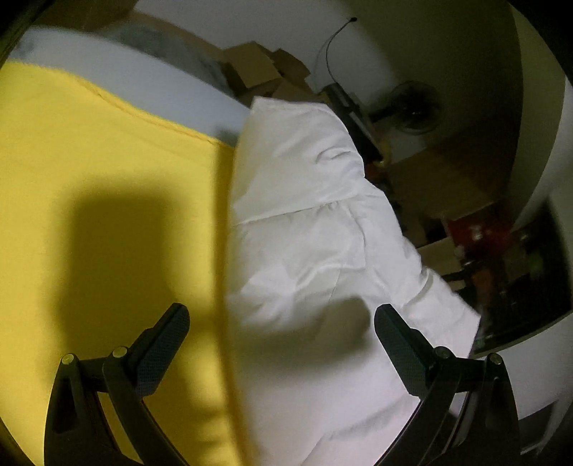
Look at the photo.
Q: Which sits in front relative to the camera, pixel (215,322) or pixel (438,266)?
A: pixel (215,322)
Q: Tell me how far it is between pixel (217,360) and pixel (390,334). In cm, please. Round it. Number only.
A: 11
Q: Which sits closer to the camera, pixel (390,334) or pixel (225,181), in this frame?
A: pixel (390,334)
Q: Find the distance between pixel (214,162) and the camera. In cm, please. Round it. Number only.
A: 18
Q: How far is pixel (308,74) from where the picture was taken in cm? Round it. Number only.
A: 100
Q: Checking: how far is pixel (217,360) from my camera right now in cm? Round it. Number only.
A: 12
